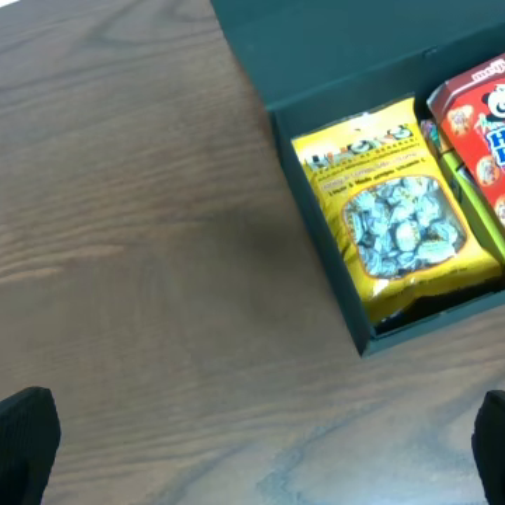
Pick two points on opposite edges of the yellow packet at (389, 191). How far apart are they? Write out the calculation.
Physical span ≈ 15.7 cm
Edge pixels: (356, 116), (436, 295)
Span in the image = √((436 - 356)² + (295 - 116)²) = 196 px
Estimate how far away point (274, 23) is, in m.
0.437
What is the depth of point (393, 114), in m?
0.371
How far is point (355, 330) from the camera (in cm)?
32.0
